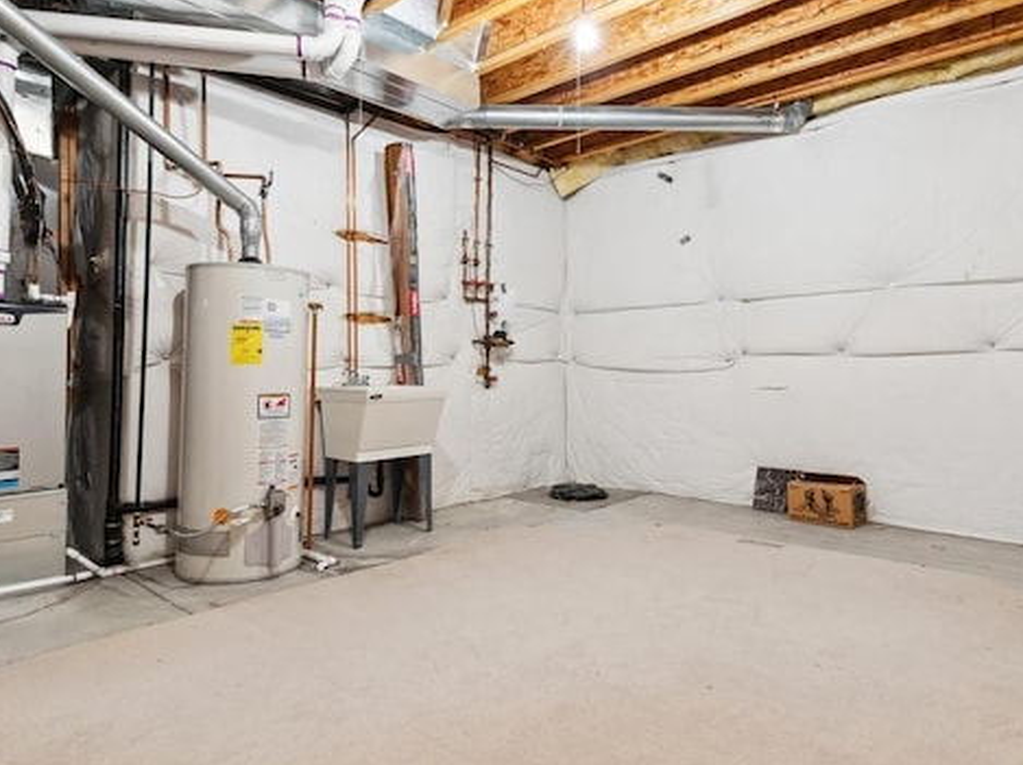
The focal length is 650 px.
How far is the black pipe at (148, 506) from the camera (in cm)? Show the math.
Edges: (121, 509), (176, 504)
Real size ~ 26.7 cm
Apparent size = sqrt((176 - 121)**2 + (509 - 504)**2) = 55 px
Distance = focal length * real size / apparent size = 650 * 26.7 / 55 = 315.5 cm
